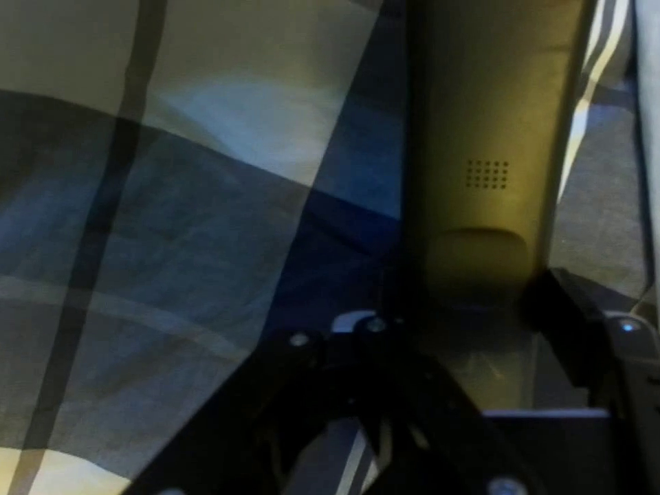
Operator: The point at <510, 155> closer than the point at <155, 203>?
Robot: yes
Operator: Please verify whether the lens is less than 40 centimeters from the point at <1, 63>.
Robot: yes
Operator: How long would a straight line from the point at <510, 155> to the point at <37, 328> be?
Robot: Taking depth into account, the point at <510, 155> and the point at <37, 328> are 19.3 centimeters apart.
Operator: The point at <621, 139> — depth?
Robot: Measured from the camera, the point at <621, 139> is 20.0 centimeters away.
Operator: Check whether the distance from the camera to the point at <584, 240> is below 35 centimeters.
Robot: yes
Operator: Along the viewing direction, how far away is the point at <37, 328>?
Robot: Seen from the camera, the point at <37, 328> lies at a depth of 21.4 centimeters.
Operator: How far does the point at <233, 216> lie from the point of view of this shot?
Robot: Seen from the camera, the point at <233, 216> lies at a depth of 20.6 centimeters.
